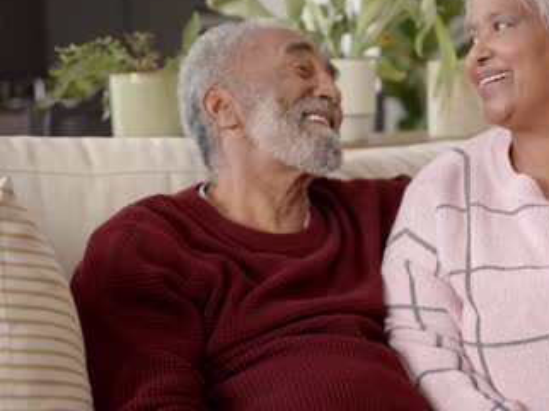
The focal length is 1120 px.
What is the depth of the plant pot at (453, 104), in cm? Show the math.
Opposite edges: (438, 59), (438, 139)
Actual size ≈ 18.8 cm
Size in pixels = 139 − 59 = 80 px
Distance from the camera = focal length × actual size ÷ size in pixels = 1120 × 18.8 ÷ 80 = 263.2 cm
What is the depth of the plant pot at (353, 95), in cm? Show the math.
Opposite edges: (353, 58), (360, 140)
Actual size ≈ 18.0 cm
Size in pixels = √((360 − 353)² + (140 − 58)²) = 82 px
Distance from the camera = focal length × actual size ÷ size in pixels = 1120 × 18.0 ÷ 82 = 245.9 cm
